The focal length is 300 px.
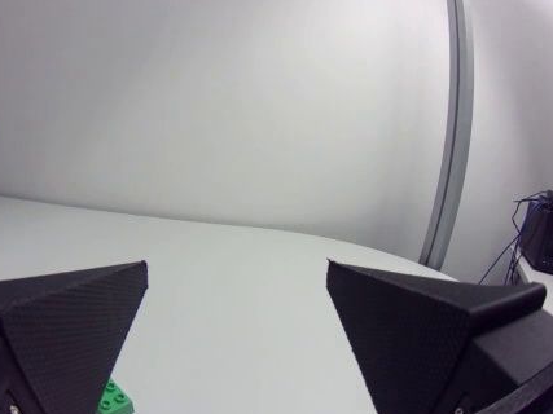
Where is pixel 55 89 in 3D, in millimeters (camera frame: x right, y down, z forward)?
(-618, -330, 612)

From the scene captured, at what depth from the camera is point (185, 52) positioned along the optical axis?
2.168ft

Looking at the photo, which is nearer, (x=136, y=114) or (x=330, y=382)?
(x=330, y=382)

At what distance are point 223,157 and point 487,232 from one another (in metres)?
1.067

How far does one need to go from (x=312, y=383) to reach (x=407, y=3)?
3.334ft

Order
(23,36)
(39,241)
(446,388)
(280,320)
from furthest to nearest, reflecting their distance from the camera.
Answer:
(23,36), (39,241), (280,320), (446,388)

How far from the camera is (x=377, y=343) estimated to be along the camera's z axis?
0.079 m

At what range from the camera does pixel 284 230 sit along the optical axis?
33.02 inches

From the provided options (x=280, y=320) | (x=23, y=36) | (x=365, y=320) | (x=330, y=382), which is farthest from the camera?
(x=23, y=36)

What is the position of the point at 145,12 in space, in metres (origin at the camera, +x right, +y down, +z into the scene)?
(-0.336, -0.523, 0.606)

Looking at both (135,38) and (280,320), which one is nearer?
(280,320)

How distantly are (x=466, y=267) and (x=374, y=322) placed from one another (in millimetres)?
1208

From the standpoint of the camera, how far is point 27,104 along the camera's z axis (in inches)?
23.66

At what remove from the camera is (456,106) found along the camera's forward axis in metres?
0.584

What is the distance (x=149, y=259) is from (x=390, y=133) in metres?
0.724

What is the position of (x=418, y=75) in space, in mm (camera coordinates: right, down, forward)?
(458, -398, 781)

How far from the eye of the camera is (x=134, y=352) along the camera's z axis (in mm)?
276

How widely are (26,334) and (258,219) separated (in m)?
0.776

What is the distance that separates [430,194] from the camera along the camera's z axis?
2.937 feet

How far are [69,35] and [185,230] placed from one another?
662mm

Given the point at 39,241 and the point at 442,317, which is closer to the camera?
the point at 442,317

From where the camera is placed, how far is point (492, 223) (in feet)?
3.220

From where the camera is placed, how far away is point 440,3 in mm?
725
